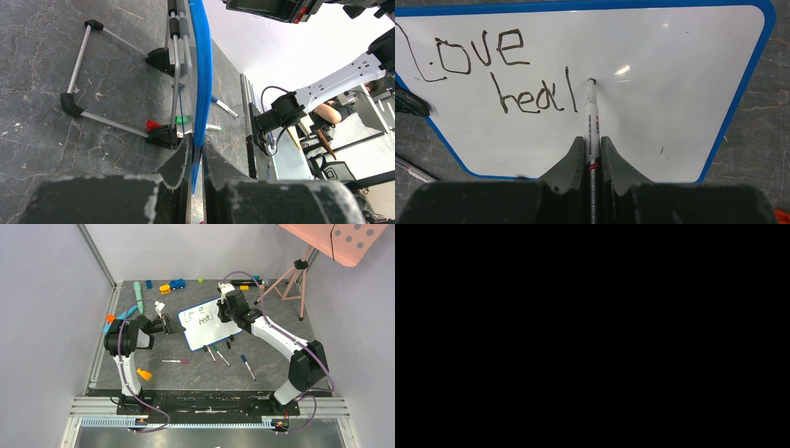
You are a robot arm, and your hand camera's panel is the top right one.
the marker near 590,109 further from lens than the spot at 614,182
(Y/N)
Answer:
Y
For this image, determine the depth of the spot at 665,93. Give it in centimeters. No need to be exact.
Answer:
18 cm
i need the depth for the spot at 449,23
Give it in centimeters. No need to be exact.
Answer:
16 cm
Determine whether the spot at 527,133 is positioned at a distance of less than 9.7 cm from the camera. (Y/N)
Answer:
N
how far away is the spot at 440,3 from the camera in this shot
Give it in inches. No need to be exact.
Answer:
14 in
